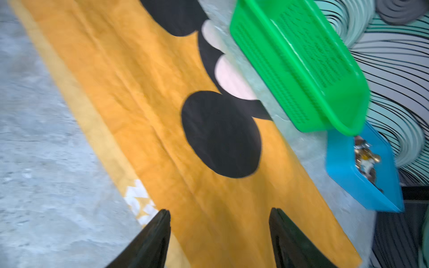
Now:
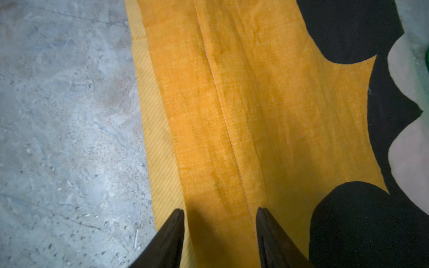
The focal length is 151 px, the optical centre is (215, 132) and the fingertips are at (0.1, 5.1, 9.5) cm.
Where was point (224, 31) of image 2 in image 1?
[98, 21]
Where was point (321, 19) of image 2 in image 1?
[160, 13]
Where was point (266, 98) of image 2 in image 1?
[140, 58]
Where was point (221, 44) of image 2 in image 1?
[100, 28]
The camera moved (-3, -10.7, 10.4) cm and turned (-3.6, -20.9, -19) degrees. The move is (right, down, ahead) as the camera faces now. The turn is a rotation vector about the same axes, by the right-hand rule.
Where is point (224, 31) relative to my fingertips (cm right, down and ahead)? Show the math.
In image 1: (98, 21)
Lens distortion: small, but non-square pixels can throw off triangulation
Estimated depth ≈ 11.9 cm
Right of the camera ≈ 0.7 cm
Down from the camera ≈ -7.5 cm
Offset = (right, down, depth) - fingertips = (0.7, -7.5, 11.9) - (0.1, 5.1, 9.5) = (0.6, -12.6, 2.4) cm
If I closed now, would that point be between the fingertips? no
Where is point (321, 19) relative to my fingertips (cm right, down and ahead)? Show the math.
In image 1: (160, 13)
Lens distortion: small, but non-square pixels can throw off triangulation
Estimated depth ≈ 13.9 cm
Right of the camera ≈ 9.8 cm
Down from the camera ≈ -9.8 cm
Offset = (right, down, depth) - fingertips = (9.8, -9.8, 13.9) - (0.1, 5.1, 9.5) = (9.7, -14.9, 4.4) cm
If I closed now, would that point be between the fingertips? no
